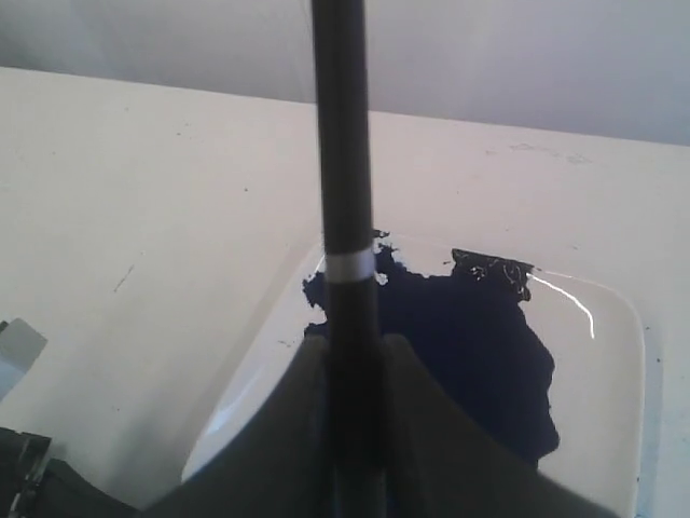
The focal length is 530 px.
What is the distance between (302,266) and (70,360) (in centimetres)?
18.7

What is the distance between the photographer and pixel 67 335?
419 mm

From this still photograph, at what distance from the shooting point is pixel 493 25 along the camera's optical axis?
49.3 cm

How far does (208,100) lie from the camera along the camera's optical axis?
614 millimetres

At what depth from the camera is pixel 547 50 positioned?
49.0 centimetres

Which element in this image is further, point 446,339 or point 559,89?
point 559,89

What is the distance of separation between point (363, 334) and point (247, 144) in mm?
477

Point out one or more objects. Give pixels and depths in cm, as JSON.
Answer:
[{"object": "handle", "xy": [343, 162], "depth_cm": 9.2}, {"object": "square white plate", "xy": [609, 368], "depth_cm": 32.6}]

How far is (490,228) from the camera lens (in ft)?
1.397

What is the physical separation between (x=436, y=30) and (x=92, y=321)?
1.327 feet

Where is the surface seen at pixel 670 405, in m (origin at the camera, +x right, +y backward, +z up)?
(0.192, -0.316, -0.100)

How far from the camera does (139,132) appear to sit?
0.594m

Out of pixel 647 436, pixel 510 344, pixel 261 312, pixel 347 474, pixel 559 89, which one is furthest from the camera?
pixel 559 89

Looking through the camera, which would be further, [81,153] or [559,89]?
[81,153]

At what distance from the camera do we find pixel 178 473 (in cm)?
33.4

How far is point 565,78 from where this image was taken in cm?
50.3

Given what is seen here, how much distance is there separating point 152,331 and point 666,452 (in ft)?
1.141

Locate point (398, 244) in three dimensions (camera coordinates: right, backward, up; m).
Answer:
(0.042, -0.410, -0.007)
